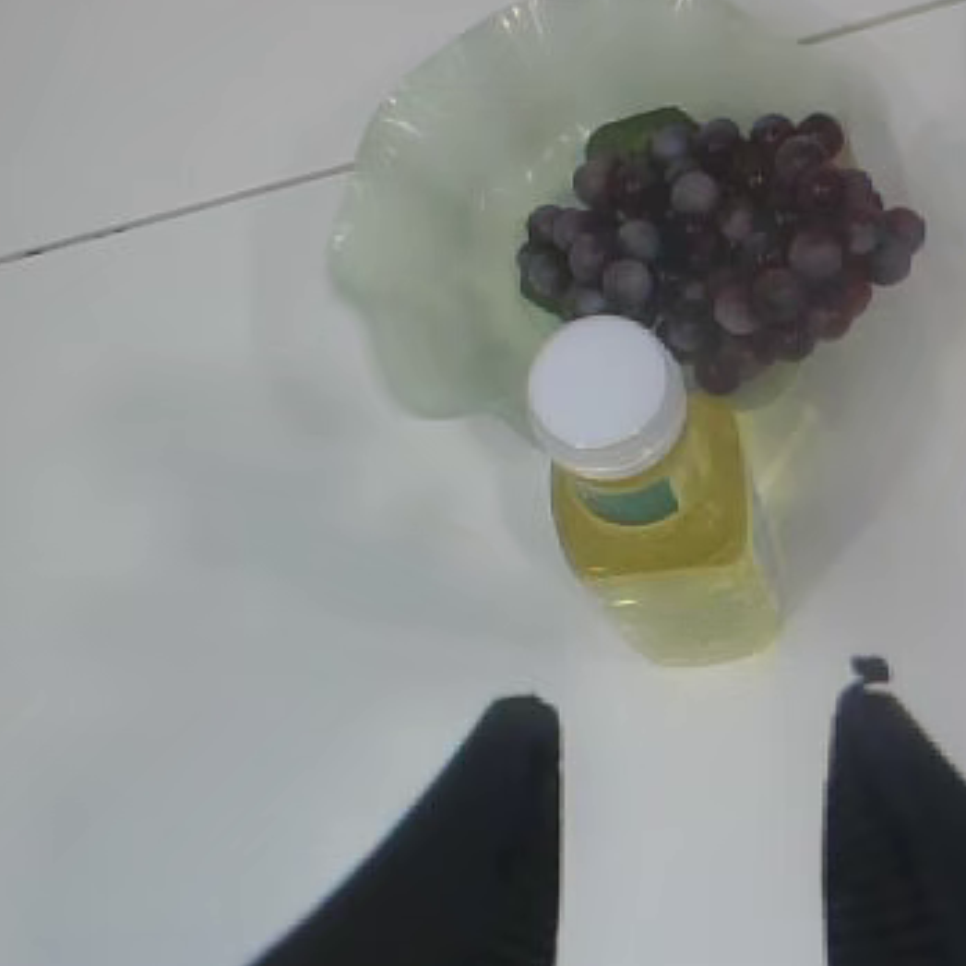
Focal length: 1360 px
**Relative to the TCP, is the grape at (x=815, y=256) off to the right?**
Yes.

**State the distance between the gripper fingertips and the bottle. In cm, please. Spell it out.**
Twenty-seven centimetres.

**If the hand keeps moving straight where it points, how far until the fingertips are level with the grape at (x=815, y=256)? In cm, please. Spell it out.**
Thirty-six centimetres.

